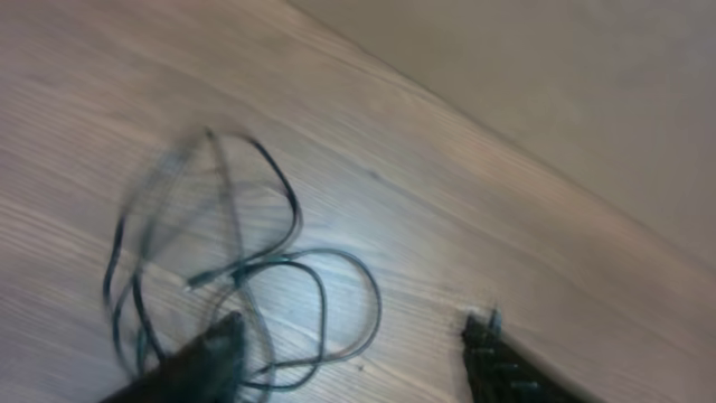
Input: Which is farther away in this picture, the point at <78, 226> or the point at <429, 382>?
Output: The point at <429, 382>.
Input: Which is the closer of the two, the point at <59, 205> or the point at <298, 62>?
Output: The point at <59, 205>.
Input: Is the point at <135, 158> or is the point at <298, 97> the farther one from the camera?
Output: The point at <298, 97>.
